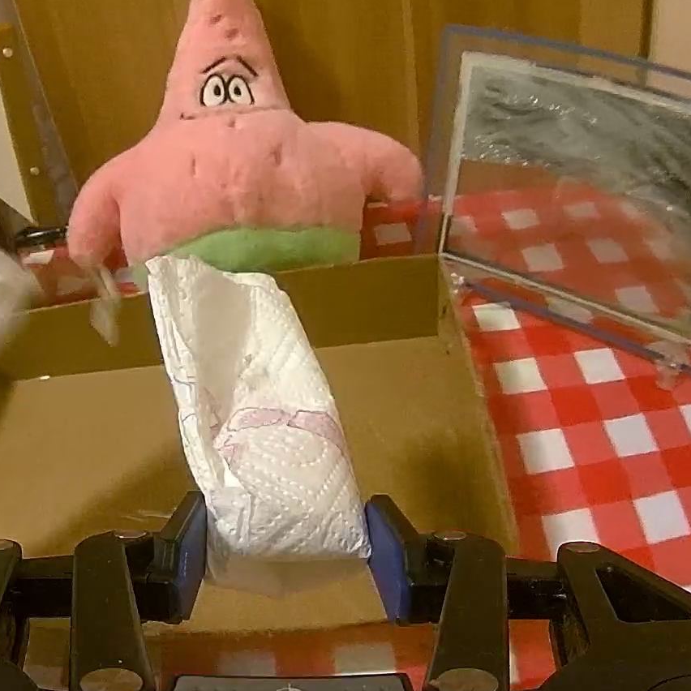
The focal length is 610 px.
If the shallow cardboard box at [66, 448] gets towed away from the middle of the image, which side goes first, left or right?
left
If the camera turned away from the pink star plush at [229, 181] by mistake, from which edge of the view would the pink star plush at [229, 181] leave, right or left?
left
